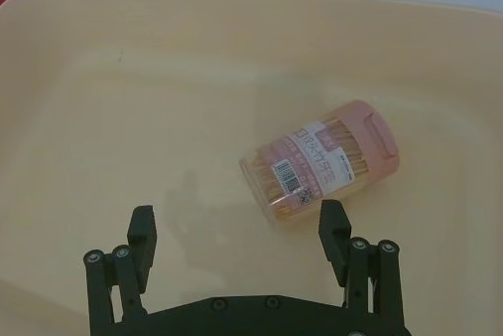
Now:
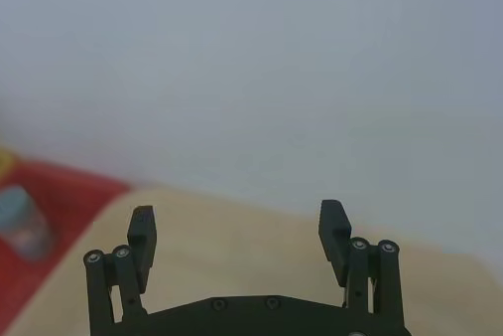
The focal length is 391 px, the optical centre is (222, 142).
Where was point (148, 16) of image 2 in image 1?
out of view
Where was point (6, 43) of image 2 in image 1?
out of view
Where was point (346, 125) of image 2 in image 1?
out of view
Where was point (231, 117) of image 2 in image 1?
out of view
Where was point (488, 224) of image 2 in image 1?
out of view
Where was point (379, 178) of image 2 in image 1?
out of view
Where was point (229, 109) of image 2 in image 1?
out of view
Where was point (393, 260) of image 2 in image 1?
on the gripper
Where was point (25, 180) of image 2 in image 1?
out of view
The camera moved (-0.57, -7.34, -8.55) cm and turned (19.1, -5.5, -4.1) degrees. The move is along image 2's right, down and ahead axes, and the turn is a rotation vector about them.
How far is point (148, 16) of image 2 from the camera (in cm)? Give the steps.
In image 1: out of view, so can't triangulate
Depth ≈ 26.8 cm
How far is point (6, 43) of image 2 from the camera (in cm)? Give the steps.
In image 1: out of view, so can't triangulate
Depth ≈ 36.0 cm
